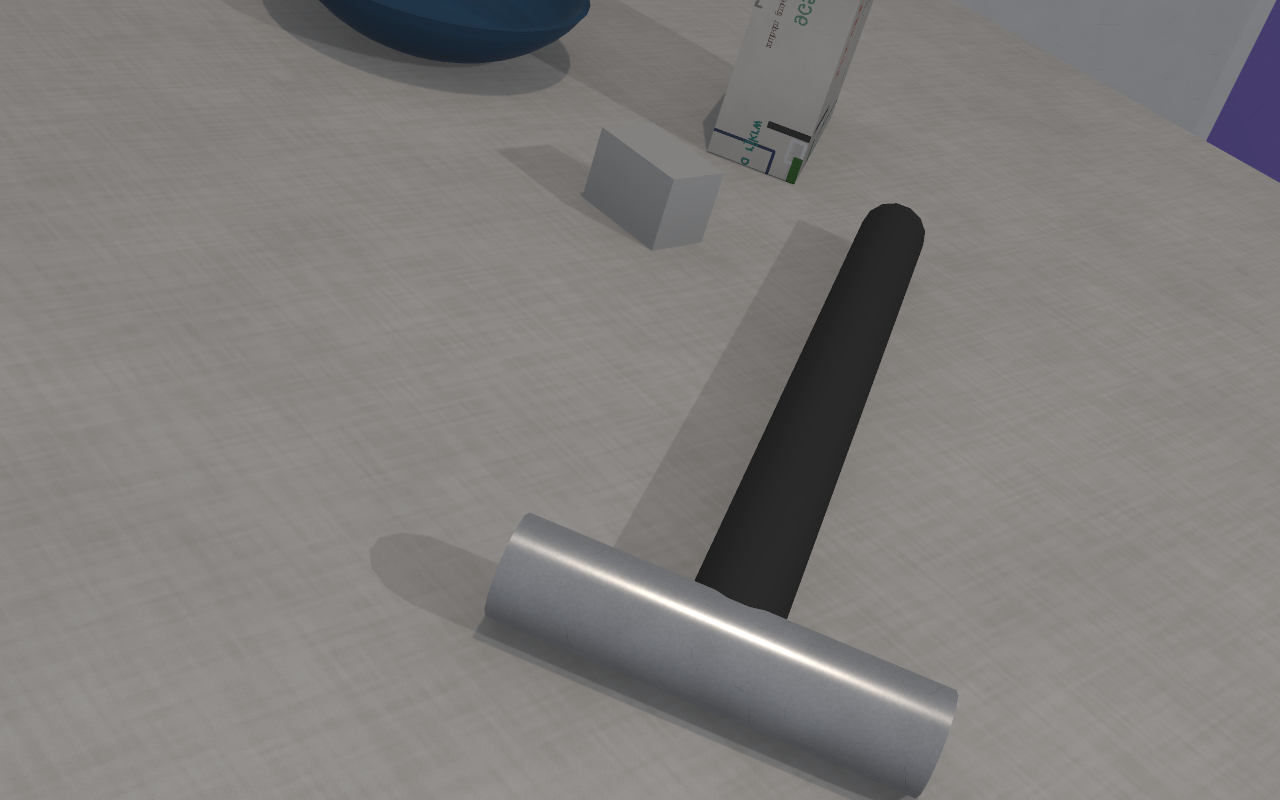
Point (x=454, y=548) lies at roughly forty-one centimetres from the camera.
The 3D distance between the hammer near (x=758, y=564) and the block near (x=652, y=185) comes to twenty-two centimetres.
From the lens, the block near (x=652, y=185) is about fifty-eight centimetres away.
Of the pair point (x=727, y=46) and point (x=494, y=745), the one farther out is point (x=727, y=46).
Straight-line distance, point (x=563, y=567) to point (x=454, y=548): five centimetres.
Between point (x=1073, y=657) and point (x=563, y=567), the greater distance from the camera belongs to point (x=1073, y=657).
